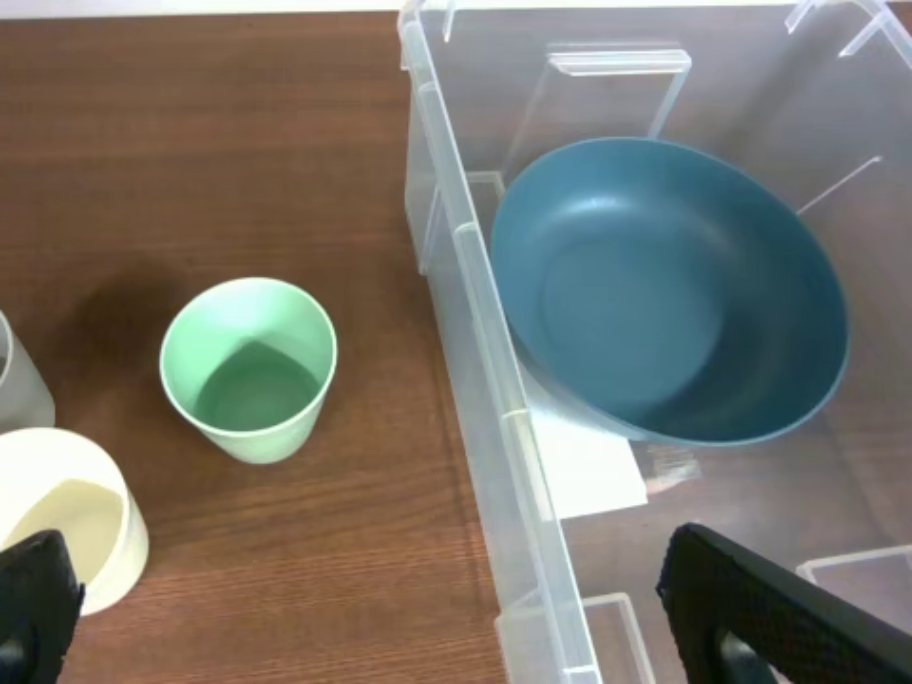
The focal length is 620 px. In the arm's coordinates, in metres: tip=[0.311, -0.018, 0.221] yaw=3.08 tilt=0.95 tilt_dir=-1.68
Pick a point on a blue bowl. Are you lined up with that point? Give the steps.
Blue bowl: pixel (667, 284)
Where the gripper would land, going straight down: (338, 636)
Error right in the image ≈ 0.210 m
Error up in the image ≈ 0.212 m
Image right, in the arm's axes = (cos(yaw), sin(yaw)) = (cos(3.08), sin(3.08)) = (-0.998, 0.062)
Image up, in the arm's axes = (-sin(yaw), cos(yaw)) = (-0.062, -0.998)
Move = error right × image right + error up × image up = 0.210 × (-0.998, 0.062) + 0.212 × (-0.062, -0.998) = (-0.223, -0.199) m
Target = tip + move = (0.311, -0.018) + (-0.223, -0.199) = (0.088, -0.217) m
Distance to move = √((-0.223)² + (-0.199)²) = 0.299 m
Lined up (within 0.02 m)? 0.299 ≥ 0.02, so no
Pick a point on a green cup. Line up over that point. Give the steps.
Green cup: pixel (249, 341)
Where the gripper would land, going straight down: (338, 636)
Error right in the image ≈ -0.053 m
Error up in the image ≈ 0.140 m
Image right, in the arm's axes = (cos(yaw), sin(yaw)) = (cos(3.08), sin(3.08)) = (-0.998, 0.062)
Image up, in the arm's axes = (-sin(yaw), cos(yaw)) = (-0.062, -0.998)
Move = error right × image right + error up × image up = -0.053 × (-0.998, 0.062) + 0.140 × (-0.062, -0.998) = (0.044, -0.143) m
Target = tip + move = (0.311, -0.018) + (0.044, -0.143) = (0.355, -0.161) m
Distance to move = √(0.044² + (-0.143)²) = 0.150 m
Lined up already (within 0.02 m)? 0.150 ≥ 0.02, so no
